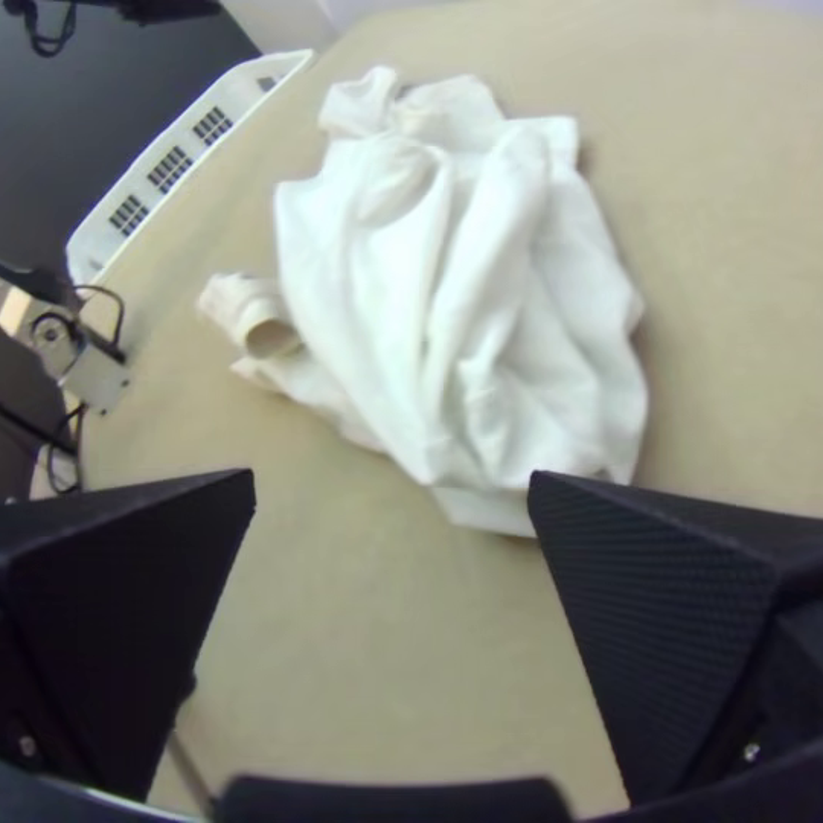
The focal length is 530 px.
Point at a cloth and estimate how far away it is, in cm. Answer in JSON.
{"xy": [457, 293], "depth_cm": 20.4}
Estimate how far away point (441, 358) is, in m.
0.195
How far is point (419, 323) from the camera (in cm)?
20.6
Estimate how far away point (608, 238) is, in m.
0.266
